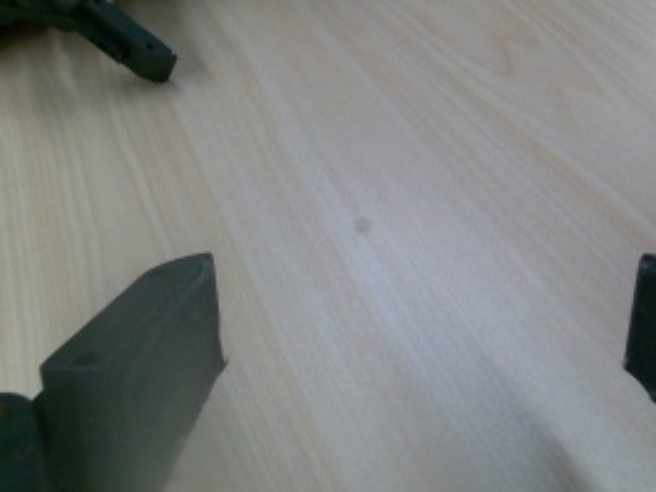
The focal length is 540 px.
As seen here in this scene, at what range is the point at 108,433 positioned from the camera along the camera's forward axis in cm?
6.8

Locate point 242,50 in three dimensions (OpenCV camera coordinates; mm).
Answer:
(-41, -96, 270)

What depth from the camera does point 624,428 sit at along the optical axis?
13.6cm

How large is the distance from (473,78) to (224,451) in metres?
0.171

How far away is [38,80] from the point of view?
0.291 meters

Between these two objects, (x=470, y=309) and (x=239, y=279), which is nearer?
(x=470, y=309)

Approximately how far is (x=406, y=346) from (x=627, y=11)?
0.608ft

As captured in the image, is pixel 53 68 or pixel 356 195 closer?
pixel 356 195

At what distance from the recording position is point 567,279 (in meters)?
0.163

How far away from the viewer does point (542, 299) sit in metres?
0.162

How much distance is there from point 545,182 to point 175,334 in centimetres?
14.8

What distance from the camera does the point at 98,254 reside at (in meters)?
0.211

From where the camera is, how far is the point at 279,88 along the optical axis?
0.809 ft

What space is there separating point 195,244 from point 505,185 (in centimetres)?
11.5

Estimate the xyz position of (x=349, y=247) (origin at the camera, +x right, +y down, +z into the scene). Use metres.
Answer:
(0.008, 0.000, 0.188)

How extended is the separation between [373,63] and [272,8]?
0.255ft

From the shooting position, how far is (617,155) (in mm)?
186

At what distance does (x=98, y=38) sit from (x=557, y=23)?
0.202m

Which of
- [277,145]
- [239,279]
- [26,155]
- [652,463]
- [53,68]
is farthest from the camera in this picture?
[53,68]

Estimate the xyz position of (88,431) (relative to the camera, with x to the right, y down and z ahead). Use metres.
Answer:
(-0.029, 0.022, 0.067)

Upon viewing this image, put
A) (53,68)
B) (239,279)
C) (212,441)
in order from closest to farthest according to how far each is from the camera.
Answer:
(212,441)
(239,279)
(53,68)

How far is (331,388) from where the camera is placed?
161 millimetres

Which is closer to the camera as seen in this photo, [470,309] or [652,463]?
[652,463]
